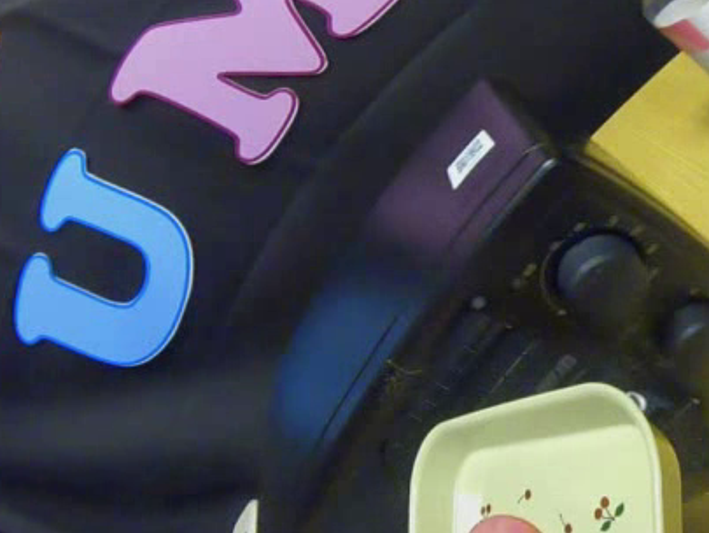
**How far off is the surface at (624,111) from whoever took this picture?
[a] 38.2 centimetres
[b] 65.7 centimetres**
[b]

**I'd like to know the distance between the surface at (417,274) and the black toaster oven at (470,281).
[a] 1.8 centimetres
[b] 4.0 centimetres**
[b]

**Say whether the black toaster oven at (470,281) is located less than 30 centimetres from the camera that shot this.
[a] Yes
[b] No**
[a]

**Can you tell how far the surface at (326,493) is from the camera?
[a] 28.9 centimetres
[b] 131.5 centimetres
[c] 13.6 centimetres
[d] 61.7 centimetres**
[a]

